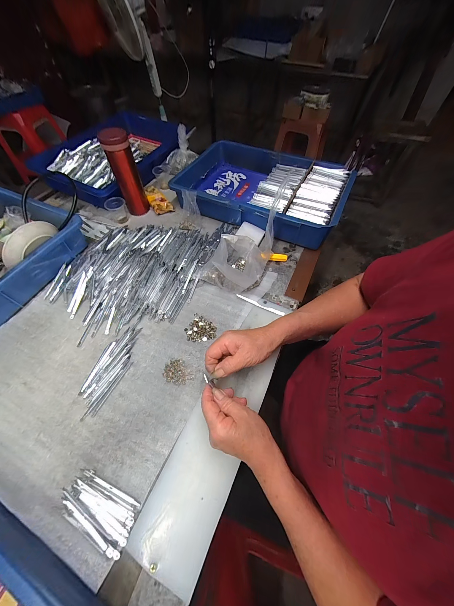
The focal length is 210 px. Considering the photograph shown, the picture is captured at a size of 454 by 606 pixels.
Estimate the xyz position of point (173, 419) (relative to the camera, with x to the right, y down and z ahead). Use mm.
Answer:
(-83, 181, 332)

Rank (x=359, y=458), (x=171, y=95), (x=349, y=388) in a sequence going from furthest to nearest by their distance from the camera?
(x=171, y=95), (x=349, y=388), (x=359, y=458)

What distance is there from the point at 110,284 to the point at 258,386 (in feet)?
1.136

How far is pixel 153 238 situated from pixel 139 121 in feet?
1.774

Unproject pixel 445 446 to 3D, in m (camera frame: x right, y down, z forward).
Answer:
(0.149, 0.098, 0.146)

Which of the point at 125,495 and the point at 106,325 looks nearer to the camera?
the point at 125,495

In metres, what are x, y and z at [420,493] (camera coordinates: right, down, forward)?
(0.134, 0.132, 0.148)

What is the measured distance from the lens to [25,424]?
1.070 feet

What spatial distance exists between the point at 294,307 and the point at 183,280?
0.239 meters

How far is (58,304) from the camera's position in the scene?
17.27 inches

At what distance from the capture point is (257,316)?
0.419 m

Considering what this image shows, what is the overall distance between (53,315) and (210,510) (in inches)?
16.96

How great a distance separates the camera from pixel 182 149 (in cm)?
65.2

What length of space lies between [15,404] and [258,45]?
5.805 feet

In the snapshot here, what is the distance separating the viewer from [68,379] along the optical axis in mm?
364

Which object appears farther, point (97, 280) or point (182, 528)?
point (97, 280)

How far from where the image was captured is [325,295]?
0.355 meters

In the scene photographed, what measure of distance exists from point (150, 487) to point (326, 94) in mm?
1710

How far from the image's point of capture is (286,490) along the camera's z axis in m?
0.231

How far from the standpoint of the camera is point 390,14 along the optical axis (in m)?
0.938

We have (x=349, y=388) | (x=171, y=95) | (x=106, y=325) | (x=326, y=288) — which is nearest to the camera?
(x=349, y=388)

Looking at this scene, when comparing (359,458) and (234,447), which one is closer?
(359,458)

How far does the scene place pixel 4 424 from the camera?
32.6 cm
